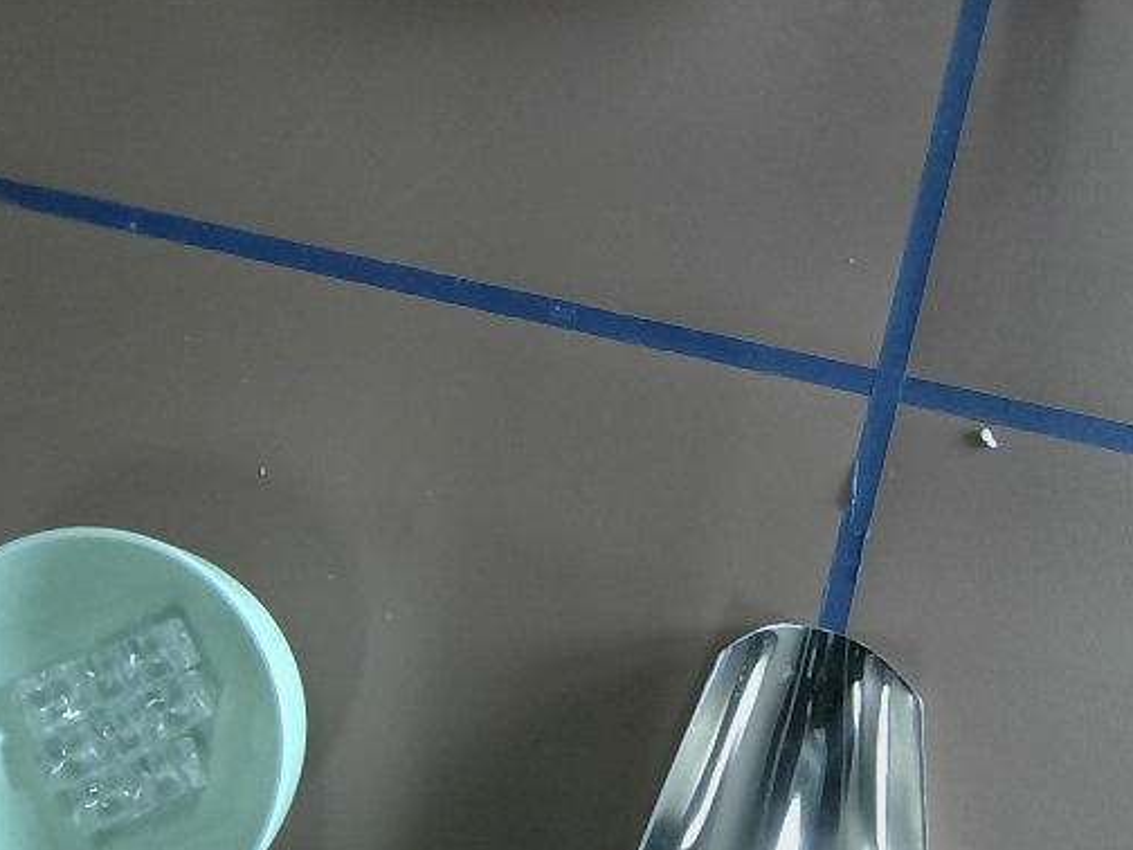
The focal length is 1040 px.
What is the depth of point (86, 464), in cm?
38.7
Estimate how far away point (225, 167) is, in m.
0.391
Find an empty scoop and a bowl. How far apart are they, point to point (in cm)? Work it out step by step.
Empty scoop: pixel (774, 826), depth ≈ 34.1 cm
Bowl: pixel (122, 754), depth ≈ 36.8 cm
Offset in the image plane ≈ 23.0 cm
Depth offset = 36.8 - 34.1 = 2.7 cm
Straight-line distance = √(offset in the image plane² + depth offset²) = √(23.0² + 2.7²) = 23.2 cm
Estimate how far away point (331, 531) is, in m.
0.381
